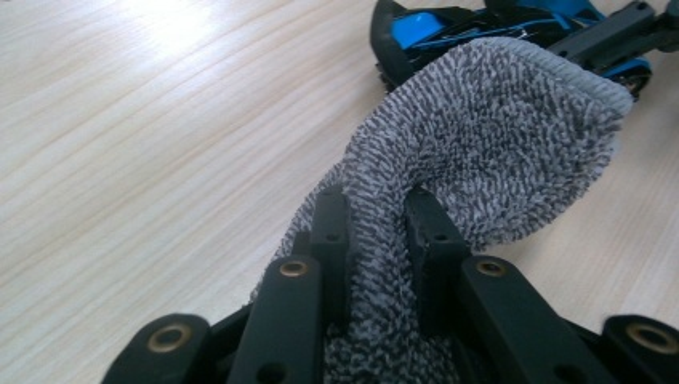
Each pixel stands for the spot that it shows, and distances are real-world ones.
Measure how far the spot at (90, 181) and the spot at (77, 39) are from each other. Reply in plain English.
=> The 3D distance between the spot at (90, 181) and the spot at (77, 39) comes to 8.7 cm.
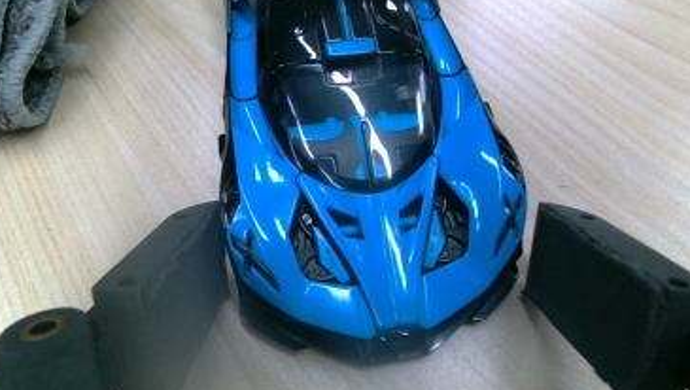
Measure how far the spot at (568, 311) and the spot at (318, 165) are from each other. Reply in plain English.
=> The 3D distance between the spot at (568, 311) and the spot at (318, 165) comes to 5.7 cm.
